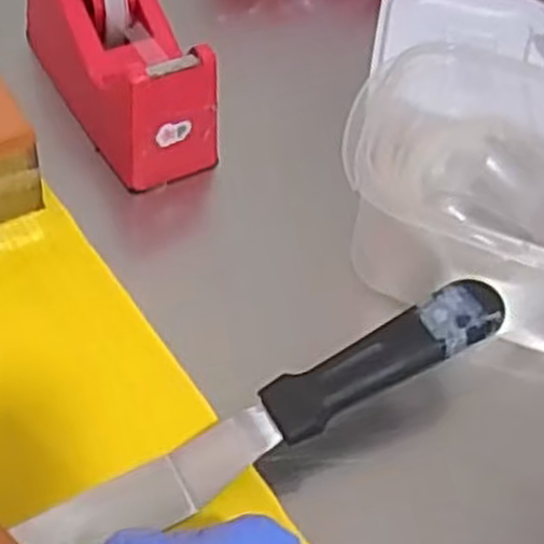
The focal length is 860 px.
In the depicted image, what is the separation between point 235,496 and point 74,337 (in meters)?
0.111

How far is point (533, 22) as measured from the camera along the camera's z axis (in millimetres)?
614

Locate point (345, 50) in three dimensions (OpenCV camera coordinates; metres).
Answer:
(0.055, -0.169, 0.648)

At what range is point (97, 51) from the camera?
1.545ft

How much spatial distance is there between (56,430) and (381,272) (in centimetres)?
18.6

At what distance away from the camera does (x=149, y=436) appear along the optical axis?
15.18 inches

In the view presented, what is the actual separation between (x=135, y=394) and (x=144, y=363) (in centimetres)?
1.7

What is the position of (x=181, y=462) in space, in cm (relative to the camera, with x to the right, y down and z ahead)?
(-4.0, 8.3, 37.7)

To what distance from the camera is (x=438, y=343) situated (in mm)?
388

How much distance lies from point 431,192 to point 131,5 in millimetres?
197

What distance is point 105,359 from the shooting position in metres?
0.408

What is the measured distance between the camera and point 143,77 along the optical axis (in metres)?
0.428

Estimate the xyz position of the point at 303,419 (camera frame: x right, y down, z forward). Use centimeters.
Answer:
(1.3, 6.3, 37.3)

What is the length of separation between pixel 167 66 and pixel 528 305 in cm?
22.2

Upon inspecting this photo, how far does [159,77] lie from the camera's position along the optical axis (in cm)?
43.3

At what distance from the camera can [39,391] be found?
393mm

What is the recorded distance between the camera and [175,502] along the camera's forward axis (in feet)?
1.195
